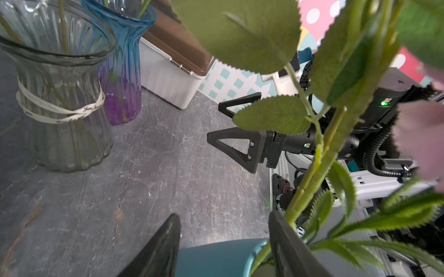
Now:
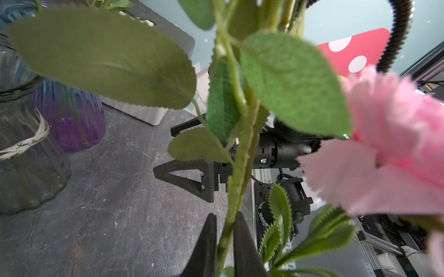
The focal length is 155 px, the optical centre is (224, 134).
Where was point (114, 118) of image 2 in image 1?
[146, 99]
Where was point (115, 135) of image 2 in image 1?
[147, 114]
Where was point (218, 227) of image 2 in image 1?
[239, 211]
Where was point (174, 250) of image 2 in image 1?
[199, 226]
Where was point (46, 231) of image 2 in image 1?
[93, 192]
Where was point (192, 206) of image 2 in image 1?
[215, 188]
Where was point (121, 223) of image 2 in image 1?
[154, 194]
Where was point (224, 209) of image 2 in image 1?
[244, 196]
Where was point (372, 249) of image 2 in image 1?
[386, 255]
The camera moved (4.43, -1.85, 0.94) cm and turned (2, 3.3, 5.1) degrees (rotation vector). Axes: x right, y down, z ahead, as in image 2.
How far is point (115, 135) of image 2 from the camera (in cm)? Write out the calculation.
Same point in image 1: (147, 114)
Lens distortion: small
Without the rotation = (147, 114) rotated by (-2, -3.3, -5.1) degrees = (135, 126)
Disparity in x = 135 - 115 = 20 px
Pixels from centre = 135 - 224 = -89 px
Depth = (focal length * move right - pixels from centre * move ahead) / disparity = (155 * 4.43 - (-89) * 0.94) / 20 = (686.65 - (-83.66)) / 20 = 770.31 / 20 = 38.5 cm
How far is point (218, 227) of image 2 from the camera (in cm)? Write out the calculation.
Same point in image 1: (239, 211)
Lens distortion: small, but non-square pixels can throw off triangulation
Estimated depth: about 36.9 cm
